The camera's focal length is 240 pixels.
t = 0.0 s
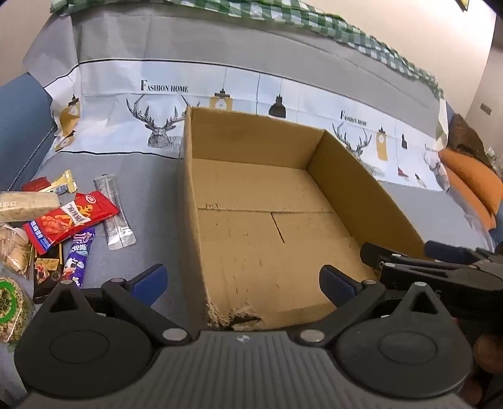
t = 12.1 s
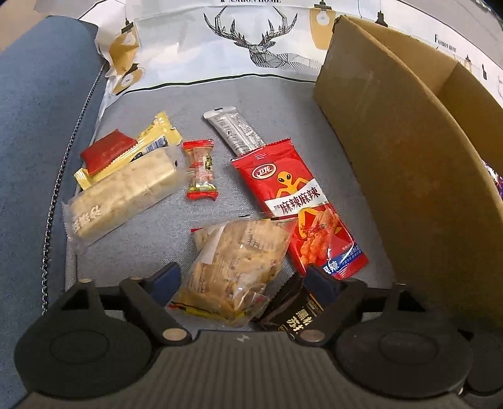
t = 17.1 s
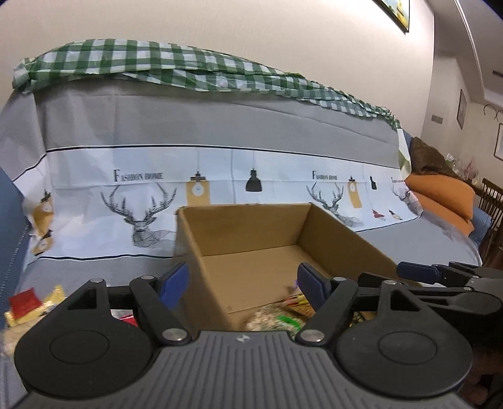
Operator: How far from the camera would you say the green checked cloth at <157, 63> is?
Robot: 0.456 m
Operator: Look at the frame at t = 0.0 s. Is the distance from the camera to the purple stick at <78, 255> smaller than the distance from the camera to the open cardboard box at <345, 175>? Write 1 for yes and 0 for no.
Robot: 1
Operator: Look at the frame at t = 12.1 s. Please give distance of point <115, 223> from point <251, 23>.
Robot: 0.430 m
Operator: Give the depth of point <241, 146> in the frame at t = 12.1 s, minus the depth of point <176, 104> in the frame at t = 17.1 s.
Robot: -0.294 m
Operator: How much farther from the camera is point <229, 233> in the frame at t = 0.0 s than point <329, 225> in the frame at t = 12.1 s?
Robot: 0.132 m
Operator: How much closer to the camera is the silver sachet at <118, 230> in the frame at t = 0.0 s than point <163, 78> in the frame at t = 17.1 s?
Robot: 0.179 m
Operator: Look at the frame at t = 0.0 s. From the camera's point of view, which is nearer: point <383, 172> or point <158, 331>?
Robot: Point <158, 331>
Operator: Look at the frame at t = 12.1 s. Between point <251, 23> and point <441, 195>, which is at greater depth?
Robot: Point <251, 23>
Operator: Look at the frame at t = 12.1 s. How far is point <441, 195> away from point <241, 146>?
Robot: 0.188 m
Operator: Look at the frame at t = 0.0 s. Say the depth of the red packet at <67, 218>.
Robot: 0.255 m
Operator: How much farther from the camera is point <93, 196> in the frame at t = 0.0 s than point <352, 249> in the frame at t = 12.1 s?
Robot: 0.115 m
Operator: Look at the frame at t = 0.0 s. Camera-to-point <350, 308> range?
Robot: 0.075 m
